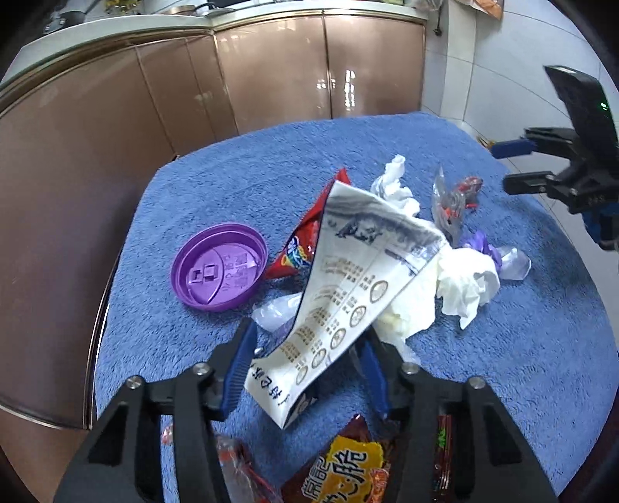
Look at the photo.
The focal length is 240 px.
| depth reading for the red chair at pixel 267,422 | not in frame |
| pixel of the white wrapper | 348,286 |
